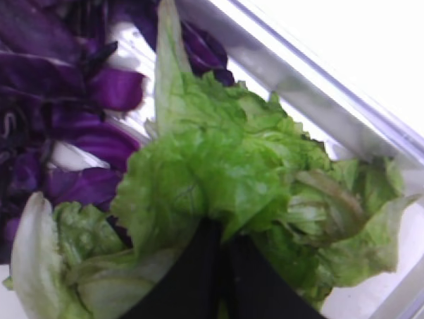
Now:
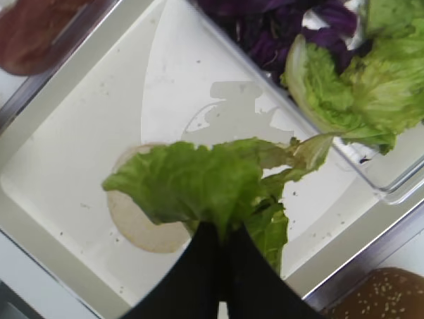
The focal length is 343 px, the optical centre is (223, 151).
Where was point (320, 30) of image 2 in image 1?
[85, 174]
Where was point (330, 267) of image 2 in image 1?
out of view
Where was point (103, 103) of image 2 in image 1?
out of view
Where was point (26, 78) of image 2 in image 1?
out of view
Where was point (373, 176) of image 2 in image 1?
out of view
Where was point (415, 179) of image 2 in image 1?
out of view
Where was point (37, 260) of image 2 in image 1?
out of view
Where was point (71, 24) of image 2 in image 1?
out of view
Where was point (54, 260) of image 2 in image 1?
out of view
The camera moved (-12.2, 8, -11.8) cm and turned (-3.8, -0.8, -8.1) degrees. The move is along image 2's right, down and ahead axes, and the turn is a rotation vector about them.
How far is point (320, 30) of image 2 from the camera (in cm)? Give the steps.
Same point in image 1: (85, 174)
Lens distortion: small
Without the rotation = (85, 174) rotated by (3.8, 0.8, 8.1) degrees = (90, 132)
Shift in x = 90 - 320 = -230 px
Pixels from centre = 90 - 223 = -133 px
Depth = (focal length * move right - pixels from centre * move ahead) / shift = (343 * (-12.2) - (-133) * (-11.8)) / (-230) = (-4184.6 - 1569.4) / (-230) = -5754 / (-230) = 25.0 cm
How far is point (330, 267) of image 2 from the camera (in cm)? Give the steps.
Same point in image 1: out of view, so can't triangulate
Depth by eye ~ 27.3 cm
